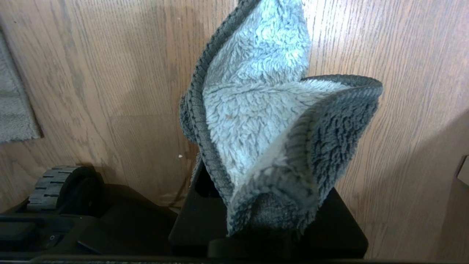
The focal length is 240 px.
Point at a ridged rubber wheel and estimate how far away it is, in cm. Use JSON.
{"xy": [61, 179], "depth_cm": 41.8}
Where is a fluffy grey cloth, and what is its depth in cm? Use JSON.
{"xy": [18, 127], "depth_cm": 45.7}
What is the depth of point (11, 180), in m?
0.524
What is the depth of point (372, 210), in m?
0.560
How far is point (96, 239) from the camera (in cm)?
33.5
